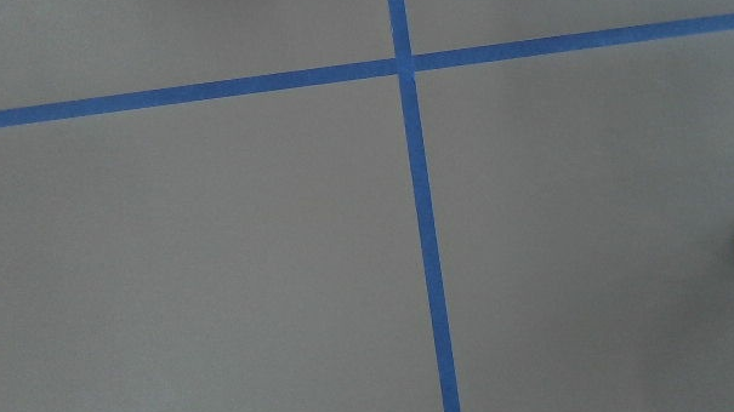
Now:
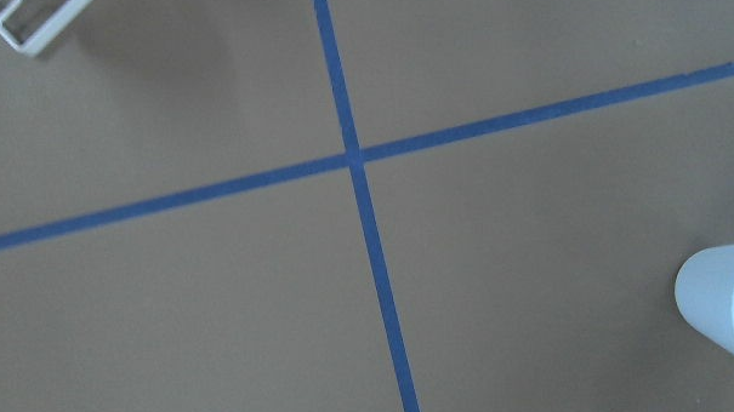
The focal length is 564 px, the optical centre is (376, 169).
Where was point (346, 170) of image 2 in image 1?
[394, 77]
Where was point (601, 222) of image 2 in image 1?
[669, 161]
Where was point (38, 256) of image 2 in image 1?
[31, 144]
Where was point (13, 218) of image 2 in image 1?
[5, 98]
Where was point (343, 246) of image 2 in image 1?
[384, 163]
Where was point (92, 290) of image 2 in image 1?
[93, 187]
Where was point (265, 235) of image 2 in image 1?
[296, 143]
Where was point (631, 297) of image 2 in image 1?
[692, 246]
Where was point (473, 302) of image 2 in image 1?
[522, 237]
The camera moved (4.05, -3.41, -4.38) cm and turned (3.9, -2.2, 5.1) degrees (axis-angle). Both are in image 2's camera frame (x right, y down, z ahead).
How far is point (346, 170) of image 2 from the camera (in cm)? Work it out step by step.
Same point in image 1: (394, 77)
Lens distortion: small
Without the rotation = (394, 77) rotated by (-3.9, 2.2, -5.1) degrees = (409, 114)
Shift in x = 409 - 346 = 63 px
Pixels from centre = 409 - 376 = 33 px
Depth = (focal length × move right - pixels from centre × move ahead) / shift = (564 × 4.05 - 33 × (-4.38)) / 63 = (2284.2 - (-144.54)) / 63 = 2428.74 / 63 = 38.6 cm
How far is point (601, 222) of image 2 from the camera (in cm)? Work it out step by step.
Same point in image 1: (669, 161)
Lens distortion: small
Without the rotation = (669, 161) rotated by (-3.9, 2.2, -5.1) degrees = (697, 172)
Shift in x = 697 - 601 = 96 px
Pixels from centre = 697 - 376 = 321 px
Depth = (focal length × move right - pixels from centre × move ahead) / shift = (564 × 4.05 - 321 × (-4.38)) / 96 = (2284.2 - (-1405.98)) / 96 = 3690.18 / 96 = 38.4 cm
